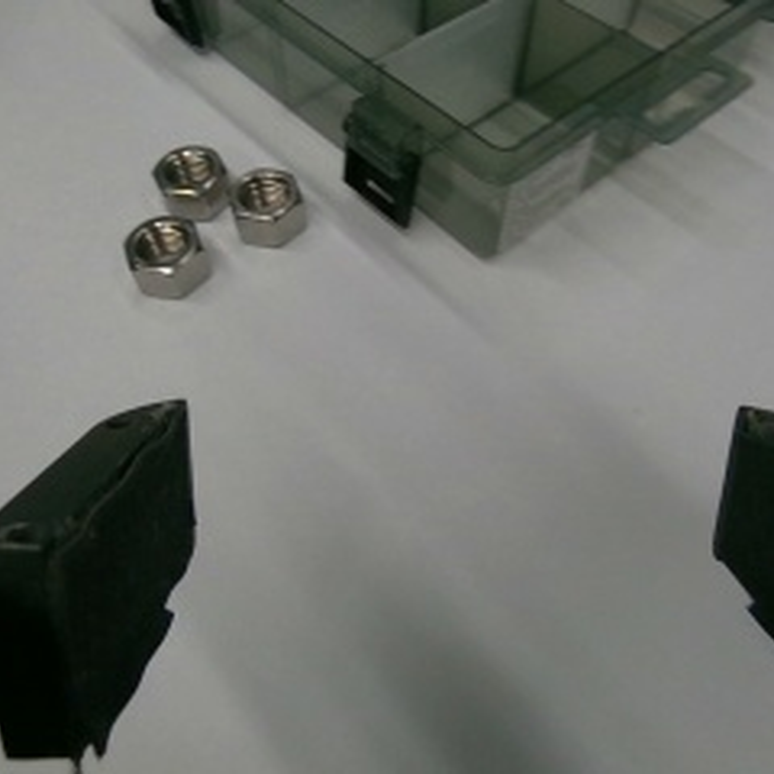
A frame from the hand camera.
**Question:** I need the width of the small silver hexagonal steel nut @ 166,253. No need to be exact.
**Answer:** It's about 2 cm across.

